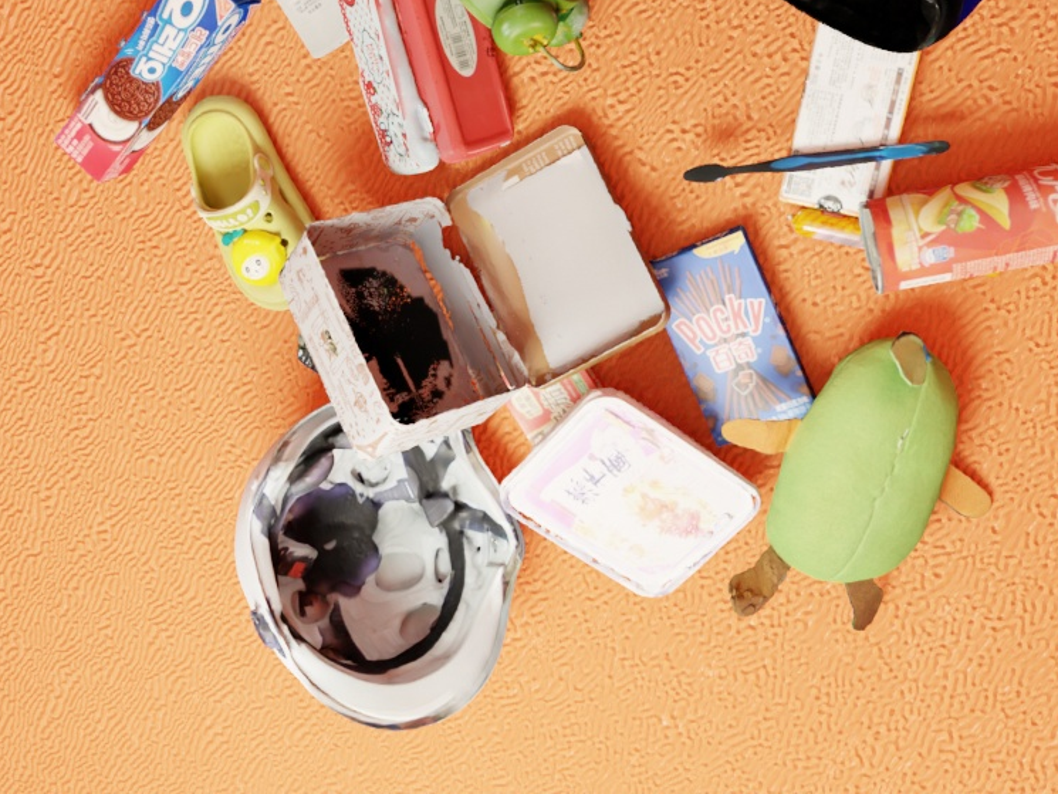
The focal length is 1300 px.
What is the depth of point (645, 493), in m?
0.995
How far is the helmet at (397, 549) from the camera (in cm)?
106.2
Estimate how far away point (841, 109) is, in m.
0.939
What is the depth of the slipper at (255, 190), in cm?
108.1
